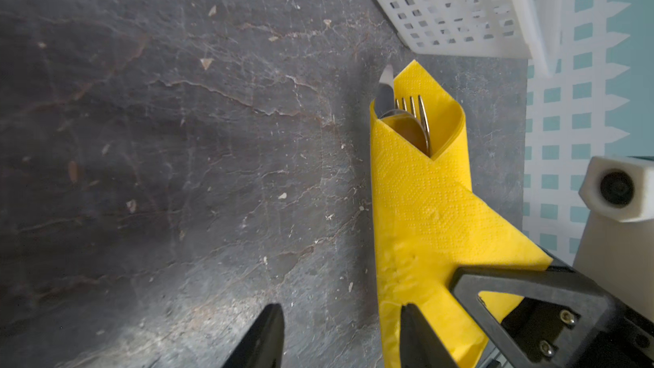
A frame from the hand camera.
Question: If this photo were rotated 90 degrees clockwise, would the napkin at pixel x=437, y=228 end up nearer the bottom or top?
Answer: bottom

Question: If the gripper needs to retreat from the fork at pixel x=400, y=106, does it go right or left from the camera's viewpoint?
Answer: left

